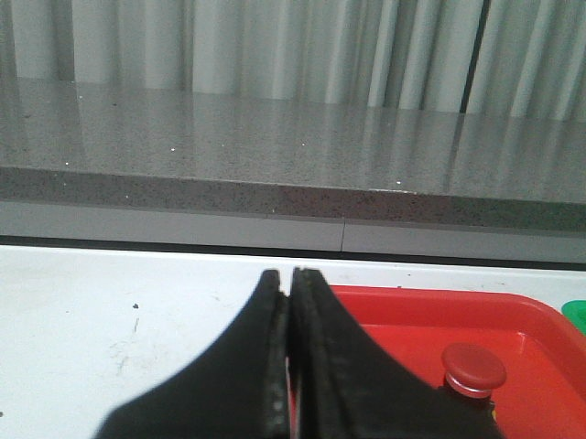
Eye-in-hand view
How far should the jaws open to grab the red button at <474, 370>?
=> About 3.5 cm.
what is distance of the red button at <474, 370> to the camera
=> About 27.4 cm.
